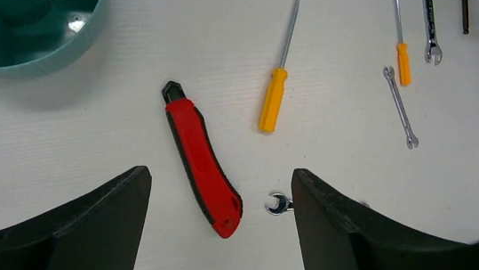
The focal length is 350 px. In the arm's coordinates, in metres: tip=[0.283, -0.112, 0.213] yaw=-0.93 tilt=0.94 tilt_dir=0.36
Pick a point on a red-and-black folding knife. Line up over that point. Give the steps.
Red-and-black folding knife: pixel (202, 161)
Where the gripper would land: (157, 153)
Error right in the picture ≈ 0.038 m
Error up in the picture ≈ -0.007 m
Picture right, in the arm's axes = (cos(yaw), sin(yaw)) = (cos(-0.93), sin(-0.93)) = (0.598, -0.802)
Picture up, in the arm's axes = (-sin(yaw), cos(yaw)) = (0.802, 0.598)
Move = error right * picture right + error up * picture up = 0.038 * (0.598, -0.802) + (-0.007) * (0.802, 0.598) = (0.017, -0.035) m
Target = tip + move = (0.283, -0.112) + (0.017, -0.035) = (0.300, -0.147) m
Distance to move = sqrt(0.017^2 + (-0.035)^2) = 0.039 m
Lined up to begin with (within 0.02 m)? 0.039 >= 0.02, so no
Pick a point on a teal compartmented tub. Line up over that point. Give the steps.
Teal compartmented tub: pixel (32, 40)
Where the gripper would land: (157, 153)
Error right in the picture ≈ -0.105 m
Error up in the picture ≈ 0.095 m
Picture right, in the arm's axes = (cos(yaw), sin(yaw)) = (cos(-0.93), sin(-0.93)) = (0.598, -0.802)
Picture up, in the arm's axes = (-sin(yaw), cos(yaw)) = (0.802, 0.598)
Move = error right * picture right + error up * picture up = -0.105 * (0.598, -0.802) + 0.095 * (0.802, 0.598) = (0.013, 0.141) m
Target = tip + move = (0.283, -0.112) + (0.013, 0.141) = (0.296, 0.029) m
Distance to move = sqrt(0.013^2 + 0.141^2) = 0.142 m
Lined up to begin with (within 0.02 m)? 0.142 >= 0.02, so no
